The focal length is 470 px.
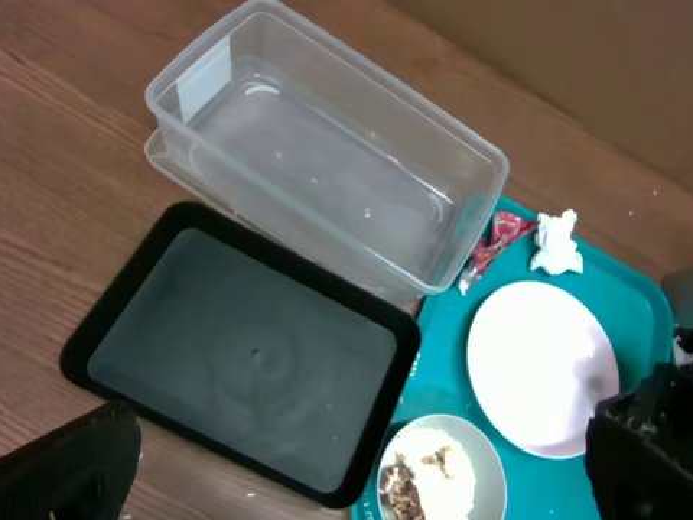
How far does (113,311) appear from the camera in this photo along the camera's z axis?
419 mm

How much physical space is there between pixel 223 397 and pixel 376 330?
0.522 feet

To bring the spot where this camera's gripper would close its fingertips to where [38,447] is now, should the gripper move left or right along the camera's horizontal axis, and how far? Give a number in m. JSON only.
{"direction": "left", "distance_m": 0.050}

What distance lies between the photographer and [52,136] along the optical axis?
0.47 metres

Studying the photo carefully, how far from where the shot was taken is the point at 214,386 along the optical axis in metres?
0.42

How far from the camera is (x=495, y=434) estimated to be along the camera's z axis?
47.0cm

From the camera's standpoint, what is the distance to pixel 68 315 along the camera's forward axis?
0.41 m

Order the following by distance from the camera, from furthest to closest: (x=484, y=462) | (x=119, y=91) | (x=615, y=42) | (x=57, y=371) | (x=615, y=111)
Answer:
(x=615, y=111) > (x=615, y=42) > (x=119, y=91) > (x=484, y=462) > (x=57, y=371)

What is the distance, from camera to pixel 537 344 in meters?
0.52

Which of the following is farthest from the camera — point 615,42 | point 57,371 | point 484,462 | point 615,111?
point 615,111

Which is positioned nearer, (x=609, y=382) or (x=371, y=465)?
(x=371, y=465)

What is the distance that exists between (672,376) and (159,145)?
21.21 inches

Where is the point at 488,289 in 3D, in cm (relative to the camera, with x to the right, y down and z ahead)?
(16.3, 3.4, 53.0)

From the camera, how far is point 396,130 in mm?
522

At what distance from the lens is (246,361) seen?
43.5 cm

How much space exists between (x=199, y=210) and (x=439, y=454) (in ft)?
1.06

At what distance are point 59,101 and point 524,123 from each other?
0.57 meters

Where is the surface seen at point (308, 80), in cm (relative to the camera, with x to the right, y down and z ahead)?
(-4.3, -20.4, 53.4)

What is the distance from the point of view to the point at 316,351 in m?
0.45

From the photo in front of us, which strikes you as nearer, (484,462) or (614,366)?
(484,462)

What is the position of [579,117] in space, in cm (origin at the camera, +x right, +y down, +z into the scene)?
(34.2, -20.8, 67.1)

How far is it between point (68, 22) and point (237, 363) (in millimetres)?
418

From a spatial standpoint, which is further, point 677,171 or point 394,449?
point 677,171

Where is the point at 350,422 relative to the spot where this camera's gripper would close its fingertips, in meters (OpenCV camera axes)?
(0.001, 0.118, 0.343)

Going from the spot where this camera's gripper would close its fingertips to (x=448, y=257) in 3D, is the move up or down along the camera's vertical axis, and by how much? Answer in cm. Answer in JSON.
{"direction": "up", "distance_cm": 3.6}

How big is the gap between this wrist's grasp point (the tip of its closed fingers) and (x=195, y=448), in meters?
0.35

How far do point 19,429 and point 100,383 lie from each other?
0.209 feet
